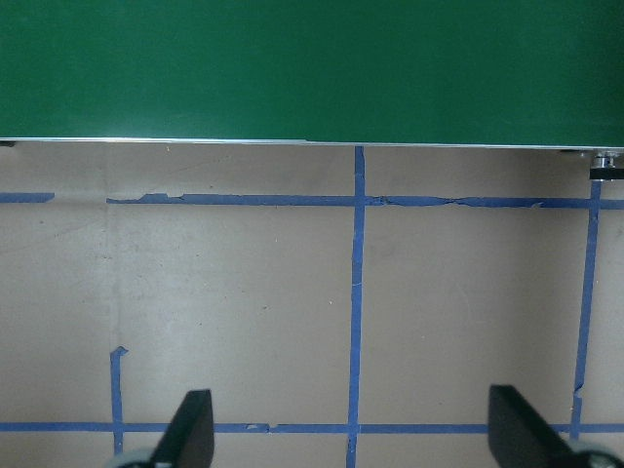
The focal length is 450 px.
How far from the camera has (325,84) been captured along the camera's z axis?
368mm

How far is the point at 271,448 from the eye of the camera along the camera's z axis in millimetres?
481

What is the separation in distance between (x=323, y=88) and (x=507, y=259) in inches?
10.13

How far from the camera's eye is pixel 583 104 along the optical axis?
374 millimetres

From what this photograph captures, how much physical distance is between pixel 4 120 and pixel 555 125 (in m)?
0.46

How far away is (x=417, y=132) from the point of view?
37.2cm

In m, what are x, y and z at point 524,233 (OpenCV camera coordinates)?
(0.212, 0.000, 0.459)

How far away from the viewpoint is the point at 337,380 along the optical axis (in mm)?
474

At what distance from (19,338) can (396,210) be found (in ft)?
1.34

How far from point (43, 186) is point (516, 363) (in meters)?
0.52

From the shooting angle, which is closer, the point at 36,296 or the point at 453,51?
the point at 453,51

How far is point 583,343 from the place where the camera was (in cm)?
47.3

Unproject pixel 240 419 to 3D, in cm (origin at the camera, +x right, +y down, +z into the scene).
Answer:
(-8.0, 19.7, 47.7)

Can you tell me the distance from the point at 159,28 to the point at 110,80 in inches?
2.27

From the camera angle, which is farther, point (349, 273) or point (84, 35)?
point (349, 273)

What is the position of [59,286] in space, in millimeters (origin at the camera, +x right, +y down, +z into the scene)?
(-260, 54, 458)

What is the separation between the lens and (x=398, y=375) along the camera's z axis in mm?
474

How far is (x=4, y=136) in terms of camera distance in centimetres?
37.0

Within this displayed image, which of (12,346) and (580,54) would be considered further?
(12,346)

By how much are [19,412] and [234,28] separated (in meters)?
0.45

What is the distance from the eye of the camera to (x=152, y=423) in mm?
476
